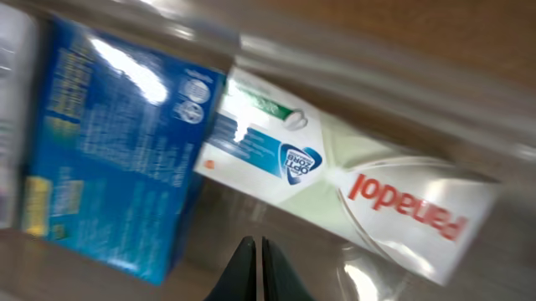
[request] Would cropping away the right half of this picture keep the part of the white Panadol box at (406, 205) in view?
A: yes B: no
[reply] B: no
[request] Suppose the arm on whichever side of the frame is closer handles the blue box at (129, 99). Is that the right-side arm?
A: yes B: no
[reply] B: no
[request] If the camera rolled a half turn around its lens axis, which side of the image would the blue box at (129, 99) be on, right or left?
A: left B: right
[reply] B: right
